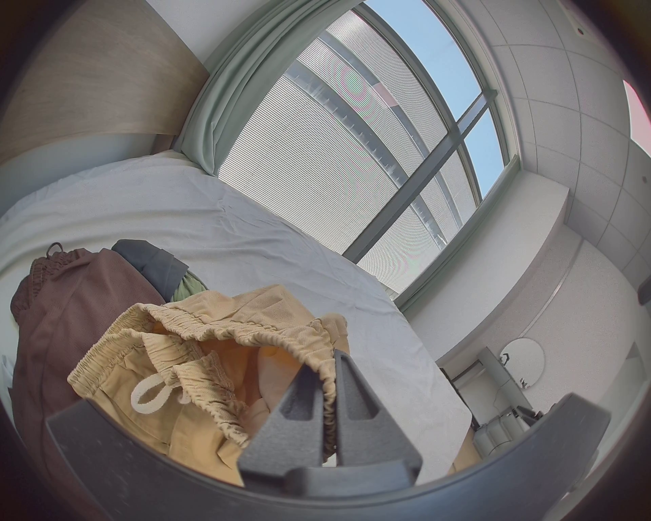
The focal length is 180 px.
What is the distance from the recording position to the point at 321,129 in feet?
3.282

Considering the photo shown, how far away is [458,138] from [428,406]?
2016 millimetres

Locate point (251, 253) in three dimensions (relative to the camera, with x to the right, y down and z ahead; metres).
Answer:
(-0.248, -0.025, 0.563)

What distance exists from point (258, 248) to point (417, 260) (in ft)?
6.133

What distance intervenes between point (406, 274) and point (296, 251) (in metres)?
1.603

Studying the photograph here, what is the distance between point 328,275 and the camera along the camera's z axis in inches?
35.62

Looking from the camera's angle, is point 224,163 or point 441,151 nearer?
point 224,163

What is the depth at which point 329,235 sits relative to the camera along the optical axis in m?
1.520

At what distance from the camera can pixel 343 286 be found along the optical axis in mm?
937

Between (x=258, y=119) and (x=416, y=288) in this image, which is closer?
(x=258, y=119)

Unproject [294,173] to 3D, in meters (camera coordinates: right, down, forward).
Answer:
(-0.213, -0.603, 1.119)

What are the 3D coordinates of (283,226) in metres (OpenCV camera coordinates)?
(-0.253, -0.211, 1.041)

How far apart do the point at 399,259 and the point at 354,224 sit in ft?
2.235

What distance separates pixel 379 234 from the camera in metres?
1.526

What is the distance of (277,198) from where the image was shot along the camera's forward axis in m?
1.177

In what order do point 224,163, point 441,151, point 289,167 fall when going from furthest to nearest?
point 441,151, point 289,167, point 224,163

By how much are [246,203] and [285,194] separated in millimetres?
355

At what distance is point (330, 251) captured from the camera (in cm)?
132.7

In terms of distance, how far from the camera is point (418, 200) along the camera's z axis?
1.476 metres

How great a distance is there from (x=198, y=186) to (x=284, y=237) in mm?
487

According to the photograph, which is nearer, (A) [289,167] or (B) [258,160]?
(B) [258,160]

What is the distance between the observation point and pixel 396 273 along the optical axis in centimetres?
192.3

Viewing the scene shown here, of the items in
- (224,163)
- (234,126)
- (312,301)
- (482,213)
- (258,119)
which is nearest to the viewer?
(312,301)
